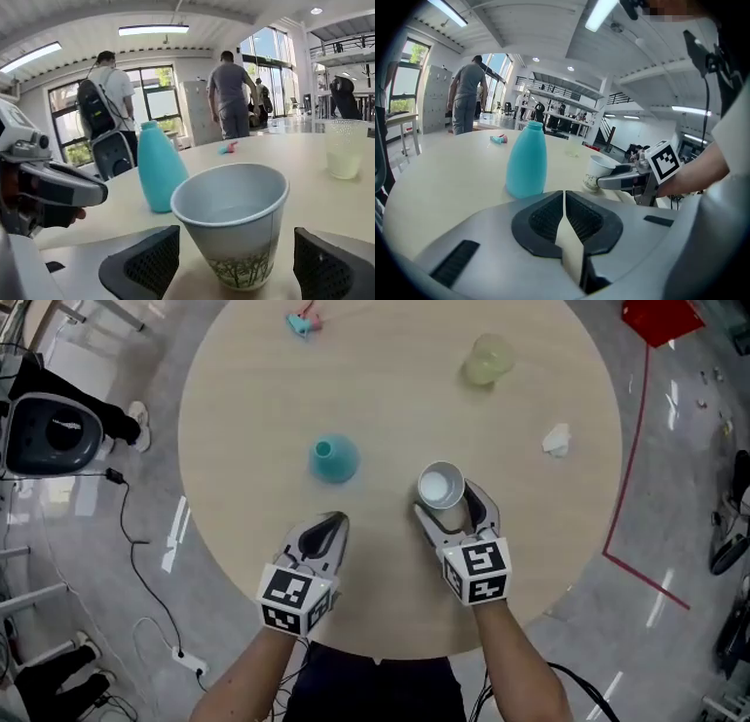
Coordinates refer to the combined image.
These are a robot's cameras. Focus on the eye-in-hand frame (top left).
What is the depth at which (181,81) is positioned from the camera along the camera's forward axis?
4.119 meters

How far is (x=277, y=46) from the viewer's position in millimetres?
5101

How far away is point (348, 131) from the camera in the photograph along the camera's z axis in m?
0.139

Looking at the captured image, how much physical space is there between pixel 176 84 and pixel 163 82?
388mm

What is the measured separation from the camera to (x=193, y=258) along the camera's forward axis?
13.4 centimetres

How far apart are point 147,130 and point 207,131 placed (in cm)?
390.7

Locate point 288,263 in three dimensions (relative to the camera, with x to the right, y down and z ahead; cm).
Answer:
(8.3, 10.3, 8.8)

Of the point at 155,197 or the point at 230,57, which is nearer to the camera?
the point at 155,197

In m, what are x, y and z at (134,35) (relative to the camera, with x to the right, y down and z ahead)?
(-1.265, -2.431, 2.844)

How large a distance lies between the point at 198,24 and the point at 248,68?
119.47 inches

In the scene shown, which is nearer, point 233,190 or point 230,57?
point 233,190

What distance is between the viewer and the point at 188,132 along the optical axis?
4.338 m

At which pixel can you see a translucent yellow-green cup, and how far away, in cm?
[344, 148], 14.9 cm

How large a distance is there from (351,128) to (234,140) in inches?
20.96

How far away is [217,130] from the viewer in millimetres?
4163

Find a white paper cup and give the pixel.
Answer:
[233,222]

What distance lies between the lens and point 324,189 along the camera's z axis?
160mm

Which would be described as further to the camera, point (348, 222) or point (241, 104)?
point (241, 104)

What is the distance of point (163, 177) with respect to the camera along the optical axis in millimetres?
221
